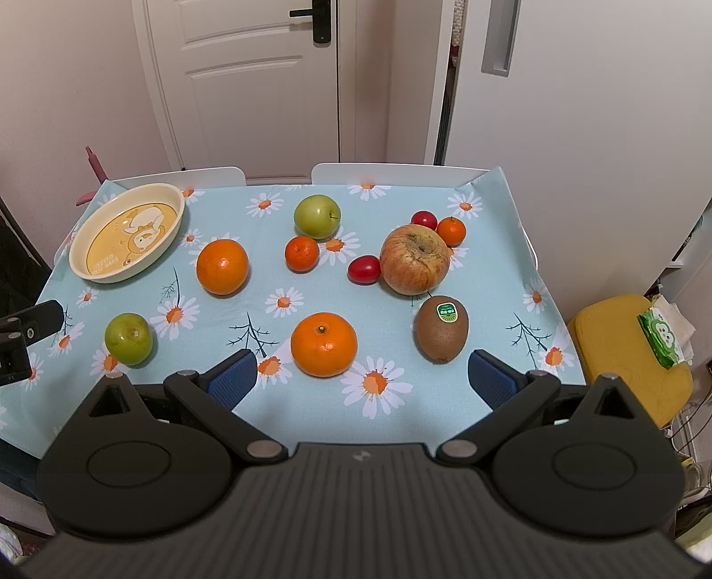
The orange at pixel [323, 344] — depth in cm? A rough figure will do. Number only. 27
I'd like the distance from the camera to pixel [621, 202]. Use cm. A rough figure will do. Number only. 57
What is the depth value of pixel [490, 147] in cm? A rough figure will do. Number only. 51
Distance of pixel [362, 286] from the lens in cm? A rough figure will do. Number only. 36
